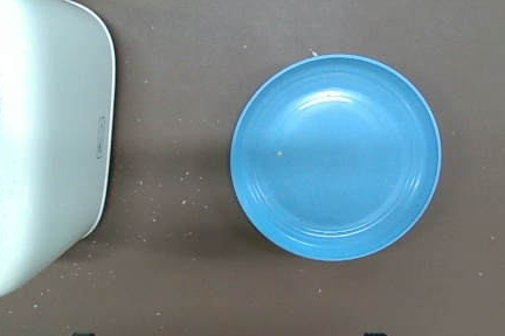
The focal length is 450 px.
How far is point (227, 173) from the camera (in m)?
0.454
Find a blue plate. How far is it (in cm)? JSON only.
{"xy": [334, 152], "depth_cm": 44.4}
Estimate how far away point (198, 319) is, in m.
0.486
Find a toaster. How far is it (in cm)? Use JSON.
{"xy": [11, 61], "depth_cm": 27.5}
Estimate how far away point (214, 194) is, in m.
0.459
